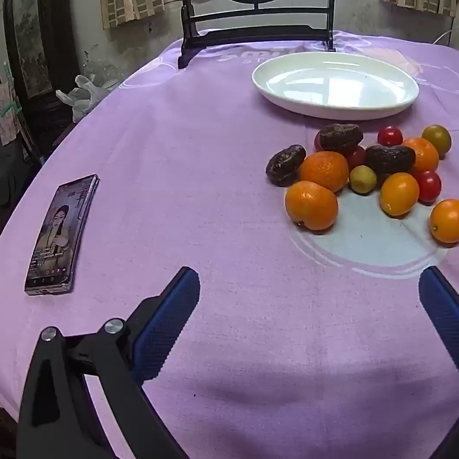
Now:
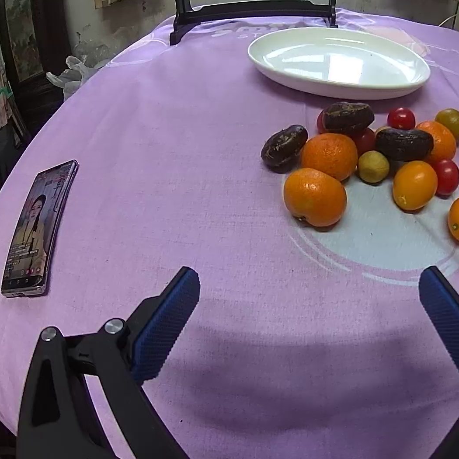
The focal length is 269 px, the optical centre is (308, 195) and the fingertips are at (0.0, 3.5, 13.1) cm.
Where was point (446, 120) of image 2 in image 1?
[431, 136]
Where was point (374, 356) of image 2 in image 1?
[363, 337]
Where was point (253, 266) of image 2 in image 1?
[260, 263]
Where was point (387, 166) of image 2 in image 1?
[374, 178]
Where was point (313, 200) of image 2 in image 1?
[309, 207]
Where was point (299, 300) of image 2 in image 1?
[299, 291]
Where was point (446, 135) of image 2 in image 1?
[429, 149]
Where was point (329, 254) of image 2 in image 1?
[324, 253]
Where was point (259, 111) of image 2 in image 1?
[263, 131]
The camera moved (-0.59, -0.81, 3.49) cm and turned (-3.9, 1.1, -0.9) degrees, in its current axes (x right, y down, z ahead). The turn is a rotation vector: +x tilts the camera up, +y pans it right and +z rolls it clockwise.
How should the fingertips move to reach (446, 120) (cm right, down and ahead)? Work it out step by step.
Same point in image 1: (431, 136)
Lens distortion: too large to triangulate
Depth ≈ 25.0 cm
Right of the camera ≈ 14.6 cm
Down from the camera ≈ -7.9 cm
From the fingertips = (right, down, depth) - fingertips = (14.6, -7.9, 25.0) - (0.0, 3.5, 13.1) = (14.6, -11.4, 11.9) cm
If I closed now, would that point be between the fingertips? no
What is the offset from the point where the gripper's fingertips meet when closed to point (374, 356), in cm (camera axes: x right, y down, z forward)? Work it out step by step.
Same point in image 1: (363, 337)
Lens distortion: too large to triangulate
Depth ≈ 13.2 cm
Right of the camera ≈ 3.8 cm
Down from the camera ≈ 9.3 cm
From the fingertips = (right, down, depth) - fingertips = (3.8, 9.3, 13.2) - (0.0, 3.5, 13.1) = (3.8, 5.8, 0.1) cm
If I closed now, would that point be between the fingertips? no
